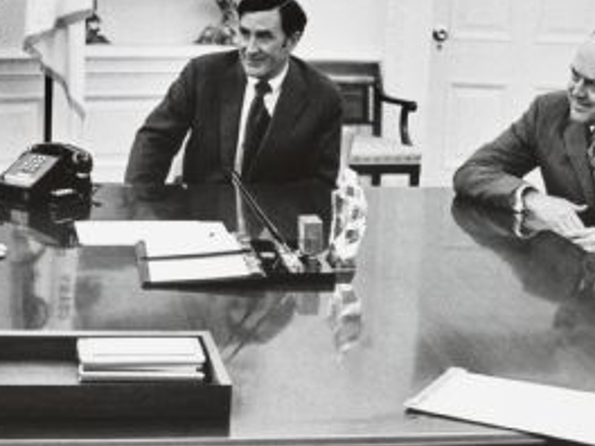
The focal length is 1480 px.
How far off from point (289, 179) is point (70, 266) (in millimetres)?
1410

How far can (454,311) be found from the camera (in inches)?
102

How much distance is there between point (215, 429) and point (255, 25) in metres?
2.36

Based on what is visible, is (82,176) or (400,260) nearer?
(400,260)

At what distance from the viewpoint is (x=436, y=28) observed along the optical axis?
291 inches

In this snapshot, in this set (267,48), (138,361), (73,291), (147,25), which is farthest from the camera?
(147,25)

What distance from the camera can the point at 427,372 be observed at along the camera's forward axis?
220 cm

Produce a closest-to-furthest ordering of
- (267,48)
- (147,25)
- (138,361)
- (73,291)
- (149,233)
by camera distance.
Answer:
(138,361) < (73,291) < (149,233) < (267,48) < (147,25)

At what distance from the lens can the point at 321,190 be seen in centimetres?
396

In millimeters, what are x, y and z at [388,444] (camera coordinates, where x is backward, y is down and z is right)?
(-1890, 283, 117)

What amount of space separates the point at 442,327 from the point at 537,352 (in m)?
0.19

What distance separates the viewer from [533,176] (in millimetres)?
7496

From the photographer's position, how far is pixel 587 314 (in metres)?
2.61

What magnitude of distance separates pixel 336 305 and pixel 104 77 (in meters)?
4.33

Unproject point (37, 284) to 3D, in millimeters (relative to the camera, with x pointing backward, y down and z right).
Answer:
(-2712, 113, -474)

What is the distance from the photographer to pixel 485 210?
368cm

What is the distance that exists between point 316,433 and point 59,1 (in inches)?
166

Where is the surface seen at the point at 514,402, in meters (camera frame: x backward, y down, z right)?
(-2.06, 0.25, 0.30)

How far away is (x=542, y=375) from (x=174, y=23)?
512 centimetres

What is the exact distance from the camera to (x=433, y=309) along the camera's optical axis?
2.60 meters

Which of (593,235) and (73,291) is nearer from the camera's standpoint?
(73,291)

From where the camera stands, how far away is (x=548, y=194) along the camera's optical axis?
3.70 metres

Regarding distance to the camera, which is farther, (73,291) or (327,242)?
(327,242)
